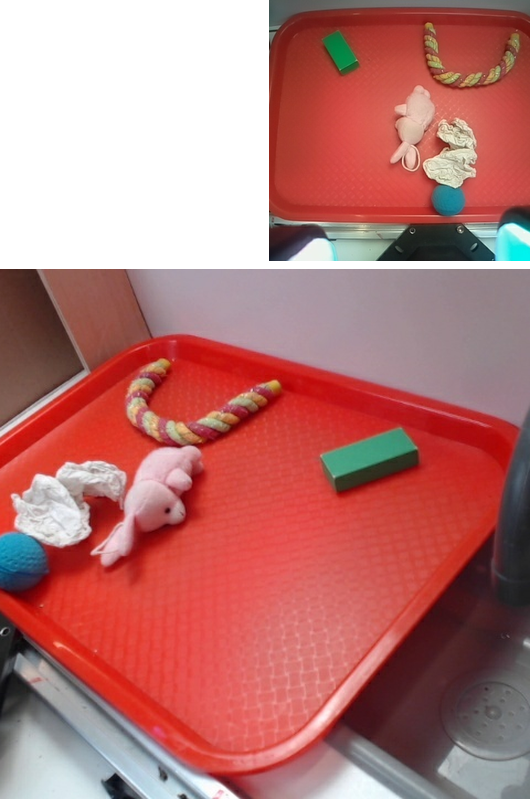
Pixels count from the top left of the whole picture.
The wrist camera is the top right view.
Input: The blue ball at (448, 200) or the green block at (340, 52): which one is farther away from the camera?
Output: the green block
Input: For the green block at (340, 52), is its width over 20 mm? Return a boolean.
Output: true
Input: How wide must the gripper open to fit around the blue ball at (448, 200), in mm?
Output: ~40 mm
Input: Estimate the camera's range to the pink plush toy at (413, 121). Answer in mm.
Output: ~267 mm
